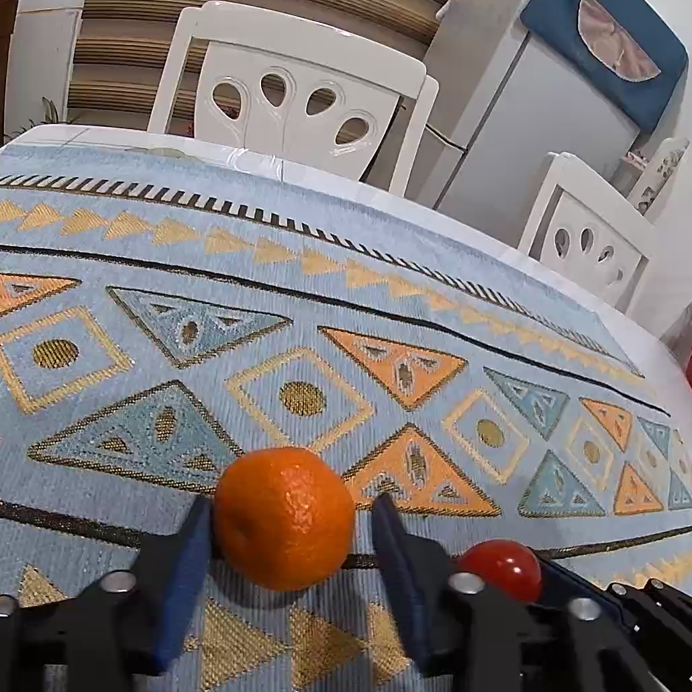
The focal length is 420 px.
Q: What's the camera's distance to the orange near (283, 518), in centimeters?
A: About 9.9 centimeters from the camera.
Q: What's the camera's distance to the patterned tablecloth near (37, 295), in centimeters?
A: About 15.4 centimeters from the camera.
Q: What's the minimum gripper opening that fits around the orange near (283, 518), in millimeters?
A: I'd estimate 38 millimeters.
